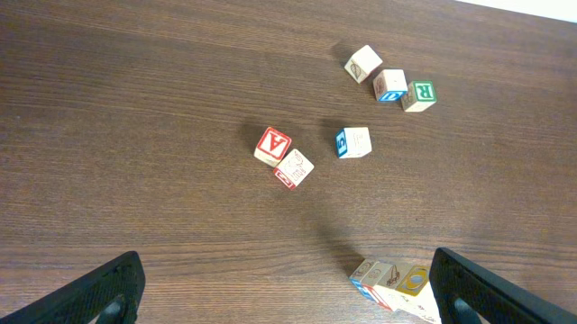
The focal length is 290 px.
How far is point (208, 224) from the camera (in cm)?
31.4
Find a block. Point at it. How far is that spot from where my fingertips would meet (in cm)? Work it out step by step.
Where the fingertips would meet: at (286, 266), depth ≈ 9.5 cm
Block: at (363, 62), depth ≈ 37.6 cm
Ahead = object depth - fingertip depth = 37.6 - 9.5 = 28.1 cm
Right of the fingertips ≈ 9.7 cm
Down from the fingertips ≈ -16.3 cm
Straight-line distance = √(ahead² + right² + down²) = √(28.1² + 9.7² + (-16.3)²) = 33.9 cm
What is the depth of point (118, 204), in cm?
30.0
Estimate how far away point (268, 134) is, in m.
0.322
